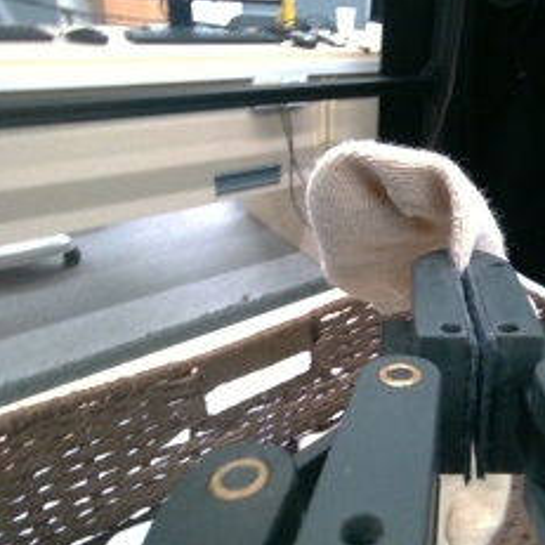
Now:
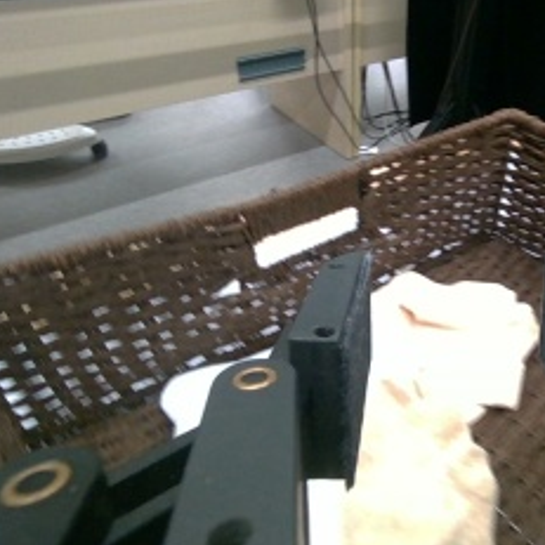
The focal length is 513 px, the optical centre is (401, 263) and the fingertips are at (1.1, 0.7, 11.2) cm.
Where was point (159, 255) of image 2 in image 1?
[108, 412]
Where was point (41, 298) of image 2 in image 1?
out of view
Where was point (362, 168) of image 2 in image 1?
[313, 317]
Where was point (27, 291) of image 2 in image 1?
out of view
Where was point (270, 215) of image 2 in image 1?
[222, 366]
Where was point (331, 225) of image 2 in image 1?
[284, 369]
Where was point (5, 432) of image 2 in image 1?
out of view
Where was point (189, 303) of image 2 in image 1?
[137, 456]
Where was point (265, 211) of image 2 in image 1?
[217, 362]
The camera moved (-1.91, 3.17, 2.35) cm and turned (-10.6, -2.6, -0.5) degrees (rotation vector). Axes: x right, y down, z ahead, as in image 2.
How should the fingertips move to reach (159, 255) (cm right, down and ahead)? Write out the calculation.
Same point in image 1: (108, 412)
Lens distortion: small
Corrected for the turn = (108, 412) rotated by (10.6, 2.6, 0.5) degrees = (147, 309)
Shift in y = 309 - 255 = 54 px
Pixels from centre = 309 - 263 = 46 px
Depth = (focal length · move down - pixels from centre · move ahead) / shift = (513 · 3.17 - 46 · 2.35) / 54 = (1626.21 - 108.1) / 54 = 1518.11 / 54 = 28.1 cm
Right of the camera = (x - centre x) · depth / focal length = (159 - 401) · 28.1 / 513 = -13.3 cm
Down from the camera = (y - centre y) · depth / focal length = (255 - 263) · 28.1 / 513 = -0.4 cm
From the fingertips = (right, down, depth) - fingertips = (-13.3, -0.4, 28.1) - (1.1, 0.7, 11.2) = (-14.4, -1.1, 16.9) cm
Between the fingers? no
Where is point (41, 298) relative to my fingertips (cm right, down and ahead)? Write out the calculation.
Same point in image 1: out of view, so can't triangulate
Estimated depth ≈ 24.7 cm
Right of the camera ≈ -17.6 cm
Down from the camera ≈ 1.7 cm
From the fingertips = (right, down, depth) - fingertips = (-17.6, 1.7, 24.7) - (1.1, 0.7, 11.2) = (-18.7, 1.0, 13.5) cm
Between the fingers? no
